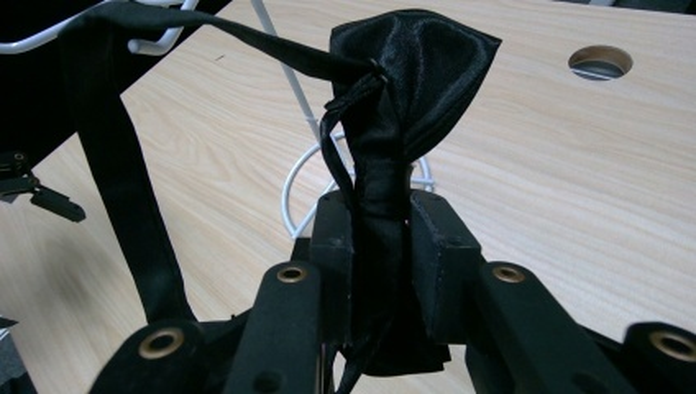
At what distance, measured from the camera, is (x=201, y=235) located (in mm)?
341

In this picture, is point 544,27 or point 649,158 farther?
point 544,27

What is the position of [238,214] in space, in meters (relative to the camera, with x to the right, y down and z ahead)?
(-0.104, 0.017, 0.342)

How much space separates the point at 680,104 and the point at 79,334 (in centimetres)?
54.3

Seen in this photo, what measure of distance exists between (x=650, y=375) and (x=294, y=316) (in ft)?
0.18

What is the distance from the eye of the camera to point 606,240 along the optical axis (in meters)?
0.24

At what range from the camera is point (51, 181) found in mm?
458

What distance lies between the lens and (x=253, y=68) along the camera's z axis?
0.47 m

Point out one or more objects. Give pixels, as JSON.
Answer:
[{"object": "black bow tie", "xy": [406, 74]}, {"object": "strap", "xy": [123, 164]}]

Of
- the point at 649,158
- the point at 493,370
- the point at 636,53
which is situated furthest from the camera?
the point at 636,53

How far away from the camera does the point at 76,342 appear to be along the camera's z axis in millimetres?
313

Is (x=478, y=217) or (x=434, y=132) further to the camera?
(x=478, y=217)

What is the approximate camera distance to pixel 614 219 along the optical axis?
0.25 m

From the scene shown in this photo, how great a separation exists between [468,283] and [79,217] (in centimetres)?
36.0

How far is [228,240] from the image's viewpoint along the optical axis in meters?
0.33

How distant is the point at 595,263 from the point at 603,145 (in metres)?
0.10

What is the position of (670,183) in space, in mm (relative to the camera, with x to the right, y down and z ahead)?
(231, -10, 253)

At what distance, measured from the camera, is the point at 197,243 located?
33.7cm
